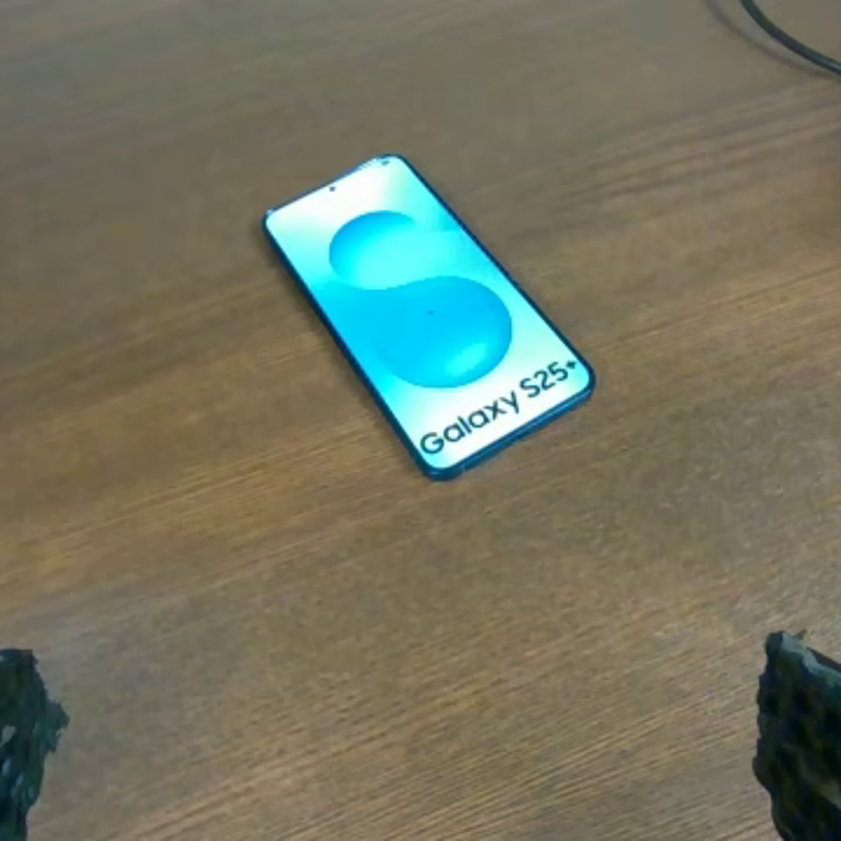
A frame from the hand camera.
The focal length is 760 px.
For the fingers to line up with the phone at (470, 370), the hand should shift 1.0 inches to the right.
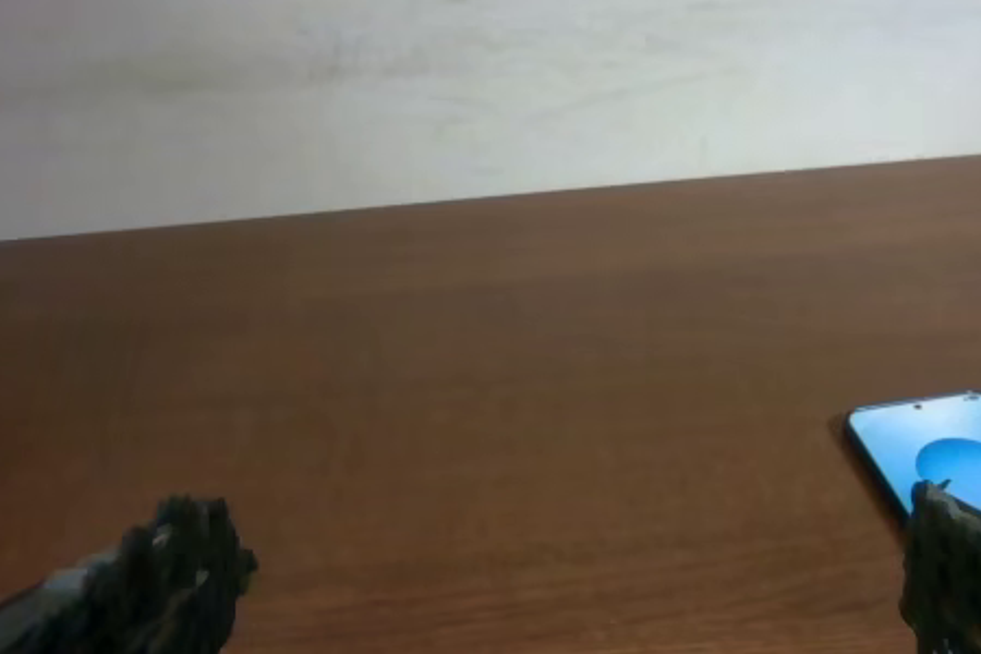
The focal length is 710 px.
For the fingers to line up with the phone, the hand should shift 6.7 inches to the right.
